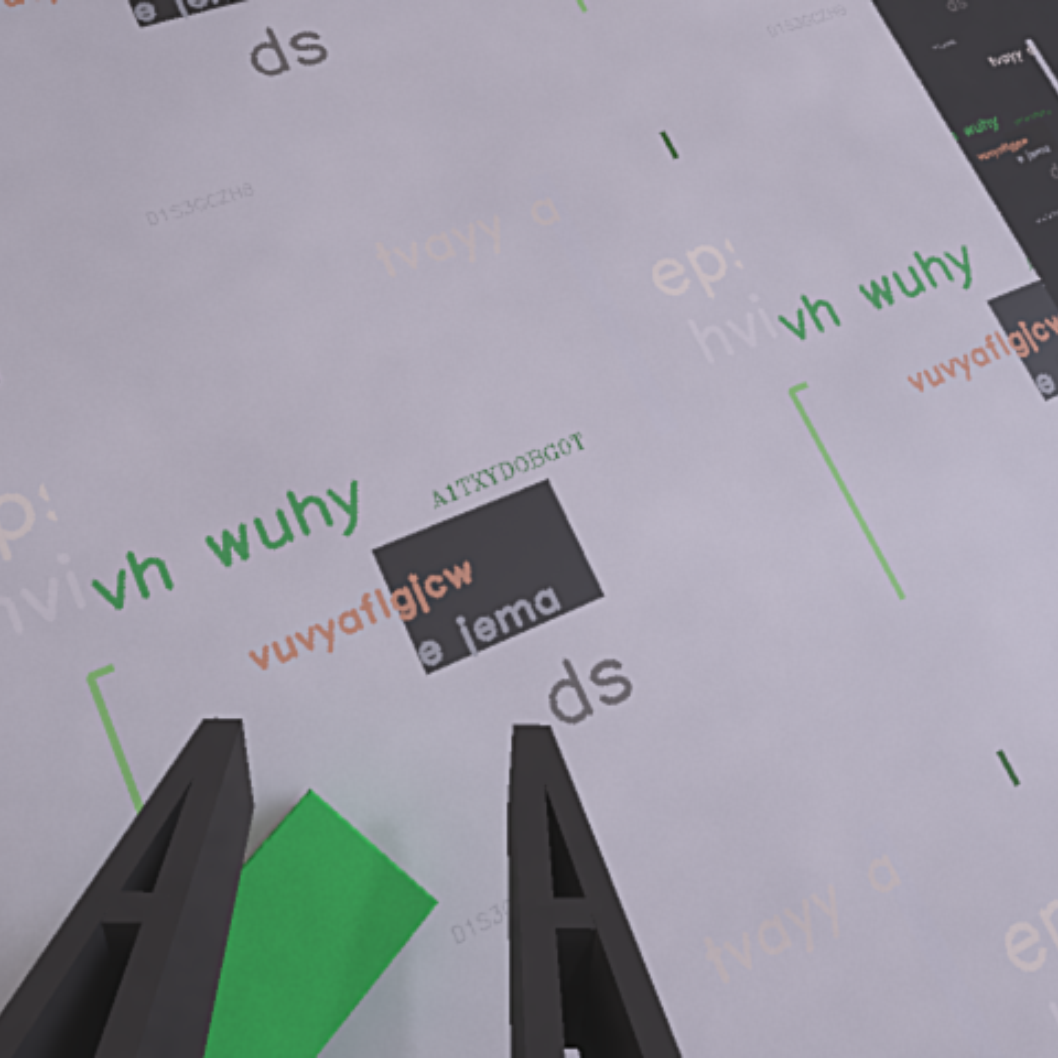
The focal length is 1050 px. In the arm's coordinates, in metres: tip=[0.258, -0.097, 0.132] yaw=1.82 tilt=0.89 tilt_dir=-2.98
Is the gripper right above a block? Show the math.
Block: pixel (309, 935)
Going straight down, the gripper lands at: (363, 787)
Error right in the picture ~ -0.008 m
Error up in the picture ~ -0.025 m
Picture right, in the arm's axes = (cos(yaw), sin(yaw)) = (cos(1.82), sin(1.82)) = (-0.247, 0.969)
Picture up, in the arm's axes = (-sin(yaw), cos(yaw)) = (-0.969, -0.247)
Move = error right * picture right + error up * picture up = -0.008 * (-0.247, 0.969) + (-0.025) * (-0.969, -0.247) = (0.026, -0.002) m
Target = tip + move = (0.258, -0.097) + (0.026, -0.002) = (0.284, -0.099) m
Length of the move = sqrt(0.026**2 + (-0.002)**2) = 0.026 m
Lined up (within 0.02 m)? 0.026 >= 0.02, so no
